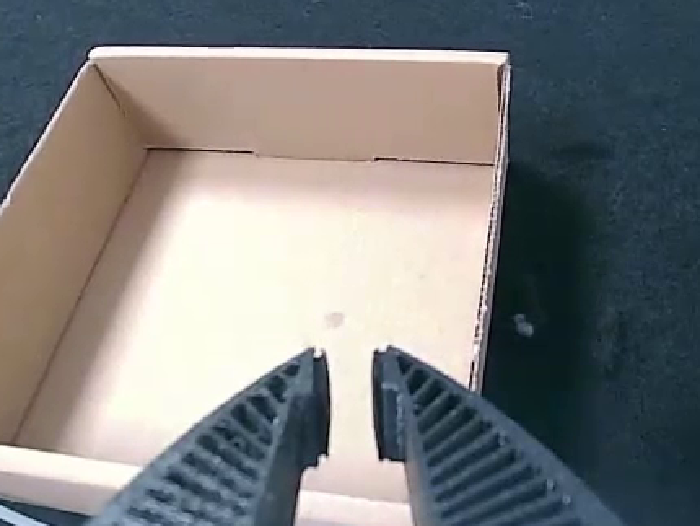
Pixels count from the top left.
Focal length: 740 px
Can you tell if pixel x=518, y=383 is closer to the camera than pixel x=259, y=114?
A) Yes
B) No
A
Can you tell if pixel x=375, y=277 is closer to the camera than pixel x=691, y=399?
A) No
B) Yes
A
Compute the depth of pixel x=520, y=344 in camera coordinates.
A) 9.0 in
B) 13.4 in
A
